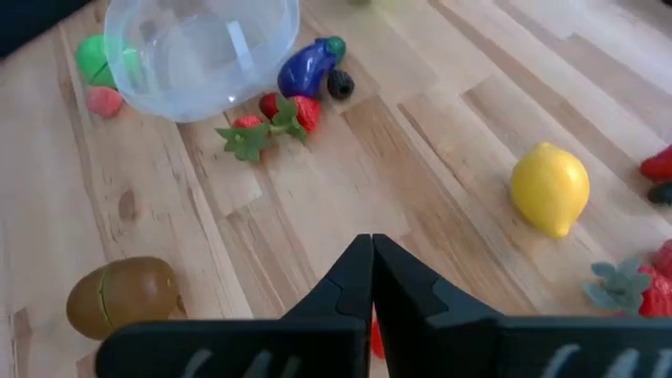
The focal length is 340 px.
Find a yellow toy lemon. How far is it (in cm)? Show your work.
Pixel: (549, 177)
Edges: (528, 220), (570, 154)
Size in pixels = √((570 − 528)² + (220 − 154)²) = 78 px
Physical size ≈ 4.7 cm
Distance from the camera = focal length × physical size ÷ size in pixels = 340 × 4.7 ÷ 78 = 20.5 cm
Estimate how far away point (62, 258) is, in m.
0.28
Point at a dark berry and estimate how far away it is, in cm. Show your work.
Pixel: (339, 80)
Edges: (329, 74), (349, 94)
Size in pixels = √((349 − 329)² + (94 − 74)²) = 28 px
Physical size ≈ 2.5 cm
Distance from the camera = focal length × physical size ÷ size in pixels = 340 × 2.5 ÷ 28 = 30.4 cm
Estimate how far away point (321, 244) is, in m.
0.25
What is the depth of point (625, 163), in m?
0.24
